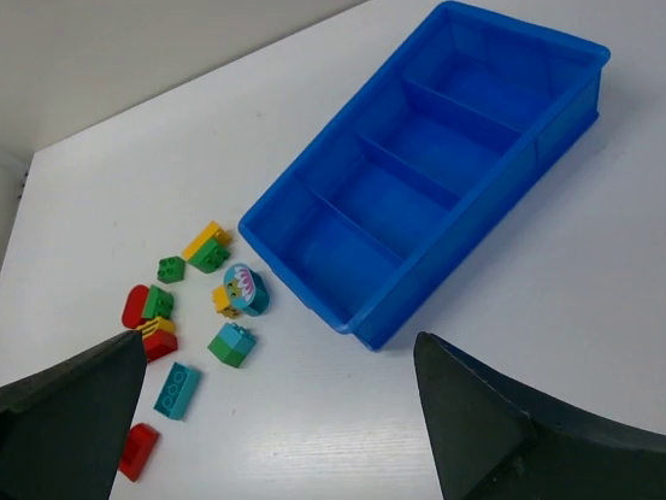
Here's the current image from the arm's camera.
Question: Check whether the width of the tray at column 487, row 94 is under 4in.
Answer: No.

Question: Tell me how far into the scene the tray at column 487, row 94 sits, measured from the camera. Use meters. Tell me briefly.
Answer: The tray at column 487, row 94 has a depth from the camera of 0.541m.

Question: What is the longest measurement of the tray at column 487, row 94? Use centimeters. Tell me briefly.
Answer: Physically, the tray at column 487, row 94 is about 34.8cm in length.

